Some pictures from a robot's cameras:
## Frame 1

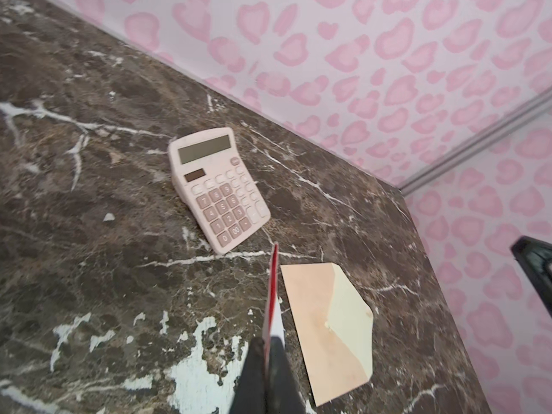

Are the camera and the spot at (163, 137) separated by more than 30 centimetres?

Yes.

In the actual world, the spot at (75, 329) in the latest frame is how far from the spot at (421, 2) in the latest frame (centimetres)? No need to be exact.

64 centimetres.

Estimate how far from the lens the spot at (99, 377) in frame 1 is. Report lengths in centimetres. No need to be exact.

24 centimetres.

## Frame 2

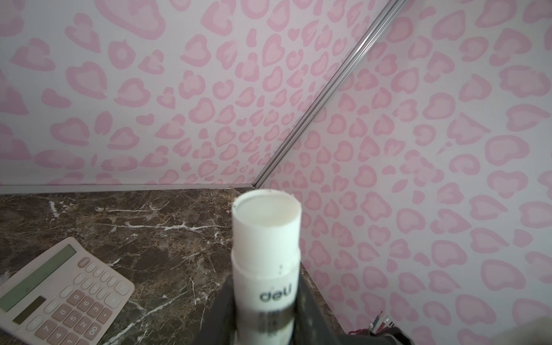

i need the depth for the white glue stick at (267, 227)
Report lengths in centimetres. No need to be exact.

6 centimetres.

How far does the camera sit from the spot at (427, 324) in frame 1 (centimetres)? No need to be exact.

60 centimetres.

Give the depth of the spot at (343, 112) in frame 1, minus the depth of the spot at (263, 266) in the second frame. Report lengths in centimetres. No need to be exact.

58 centimetres.

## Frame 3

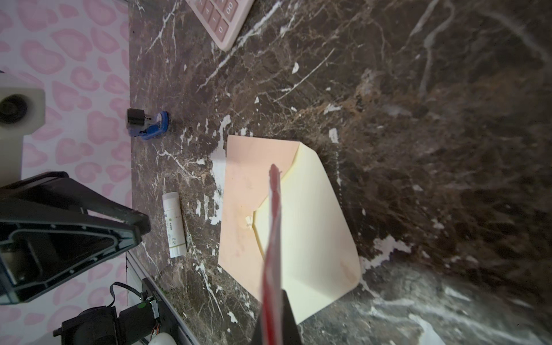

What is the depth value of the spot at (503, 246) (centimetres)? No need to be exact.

9 centimetres.

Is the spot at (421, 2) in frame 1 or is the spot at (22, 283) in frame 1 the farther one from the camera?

The spot at (421, 2) in frame 1.

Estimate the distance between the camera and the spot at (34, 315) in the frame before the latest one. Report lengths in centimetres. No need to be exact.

26 centimetres.

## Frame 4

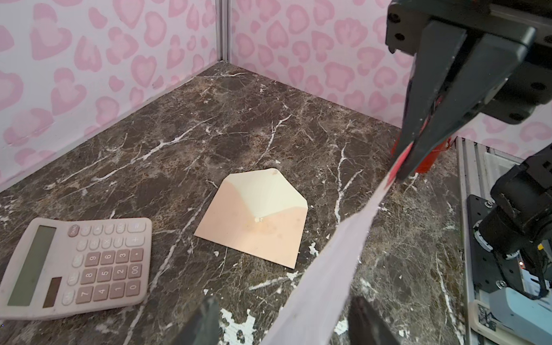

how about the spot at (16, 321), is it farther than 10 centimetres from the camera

Yes.

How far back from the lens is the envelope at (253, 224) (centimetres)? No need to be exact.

45 centimetres.

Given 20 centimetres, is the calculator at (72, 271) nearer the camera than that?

No.

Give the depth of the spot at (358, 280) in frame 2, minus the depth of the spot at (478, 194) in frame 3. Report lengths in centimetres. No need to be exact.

60 centimetres.

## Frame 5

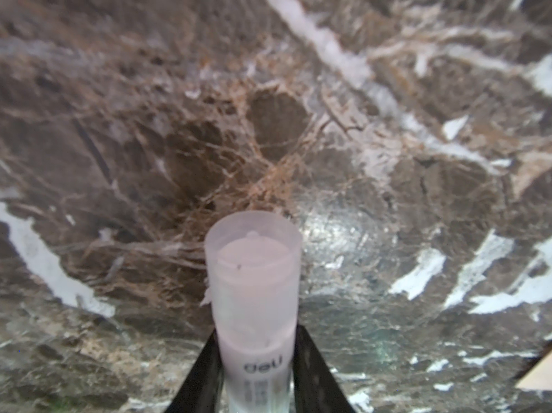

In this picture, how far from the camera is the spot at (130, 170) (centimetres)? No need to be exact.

6 centimetres.

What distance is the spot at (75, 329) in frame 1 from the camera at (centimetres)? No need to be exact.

24 centimetres.

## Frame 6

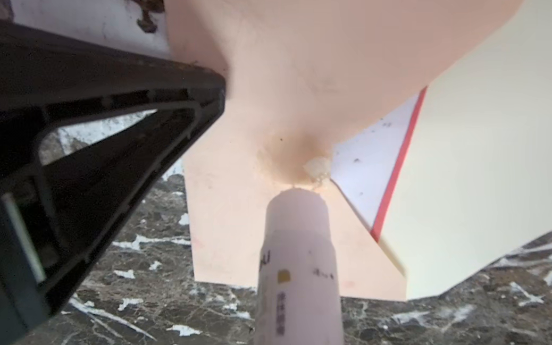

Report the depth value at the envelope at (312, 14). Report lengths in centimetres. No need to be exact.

11 centimetres.

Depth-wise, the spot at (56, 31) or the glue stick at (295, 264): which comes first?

The glue stick at (295, 264).

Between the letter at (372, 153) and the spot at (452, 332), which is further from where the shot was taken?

The spot at (452, 332).

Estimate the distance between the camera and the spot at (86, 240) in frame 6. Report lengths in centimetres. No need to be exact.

10 centimetres.

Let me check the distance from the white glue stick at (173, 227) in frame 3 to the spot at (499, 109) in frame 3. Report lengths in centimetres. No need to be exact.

37 centimetres.

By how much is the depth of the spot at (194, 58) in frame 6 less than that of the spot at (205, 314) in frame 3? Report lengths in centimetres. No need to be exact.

17 centimetres.

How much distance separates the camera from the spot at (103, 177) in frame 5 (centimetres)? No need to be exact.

6 centimetres.

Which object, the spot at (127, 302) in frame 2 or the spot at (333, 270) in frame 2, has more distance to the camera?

The spot at (333, 270) in frame 2.

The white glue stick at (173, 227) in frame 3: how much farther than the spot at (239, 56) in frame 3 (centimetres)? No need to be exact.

10 centimetres.

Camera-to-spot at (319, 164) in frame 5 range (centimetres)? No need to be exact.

7 centimetres.

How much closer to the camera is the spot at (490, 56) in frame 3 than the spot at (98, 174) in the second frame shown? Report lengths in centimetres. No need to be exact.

37 centimetres.

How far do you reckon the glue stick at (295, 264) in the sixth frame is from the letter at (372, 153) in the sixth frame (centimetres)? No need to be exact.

6 centimetres.

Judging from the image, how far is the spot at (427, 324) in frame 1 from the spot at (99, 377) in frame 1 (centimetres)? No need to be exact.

59 centimetres.

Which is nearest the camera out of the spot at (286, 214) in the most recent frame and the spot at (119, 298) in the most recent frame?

The spot at (286, 214) in the most recent frame.

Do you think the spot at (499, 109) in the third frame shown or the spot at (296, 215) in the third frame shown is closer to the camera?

The spot at (499, 109) in the third frame shown.

